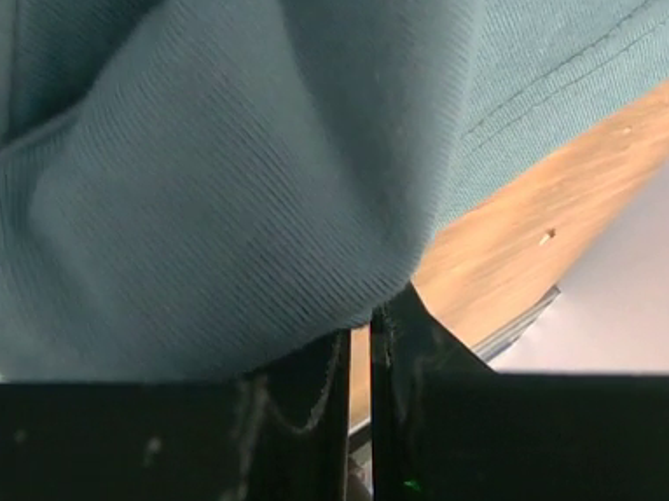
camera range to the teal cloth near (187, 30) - 0.083 m
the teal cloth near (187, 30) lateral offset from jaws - 0.020 m to the left
